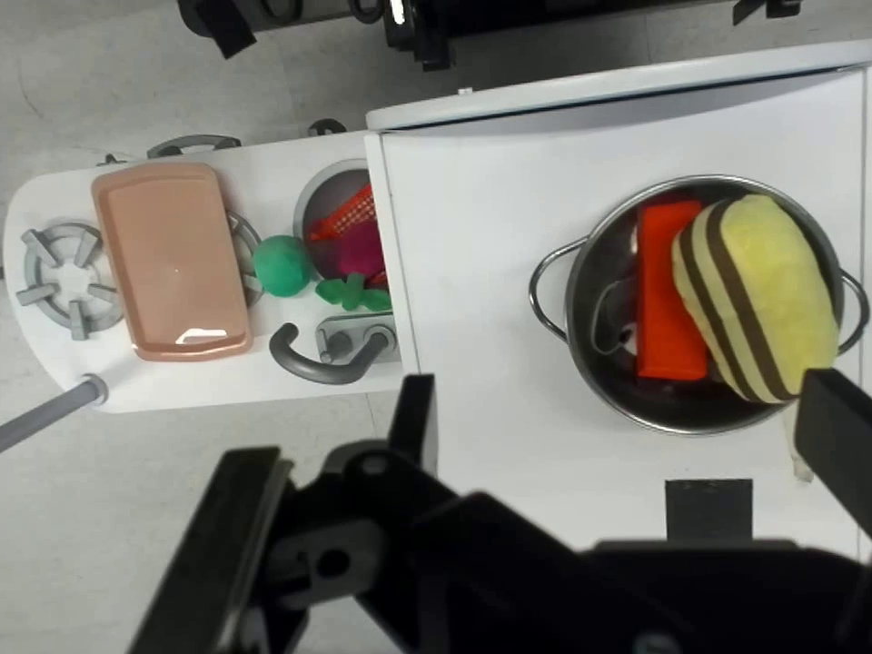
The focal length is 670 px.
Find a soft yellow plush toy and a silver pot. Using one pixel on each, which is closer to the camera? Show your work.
Soft yellow plush toy: at (749, 282), depth: about 27.2 cm
Silver pot: at (680, 407), depth: about 33.4 cm
Compare the depths: 27.2 < 33.4
Answer: soft yellow plush toy
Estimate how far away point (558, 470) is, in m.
0.398
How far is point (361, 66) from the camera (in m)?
1.125
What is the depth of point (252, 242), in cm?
77.6
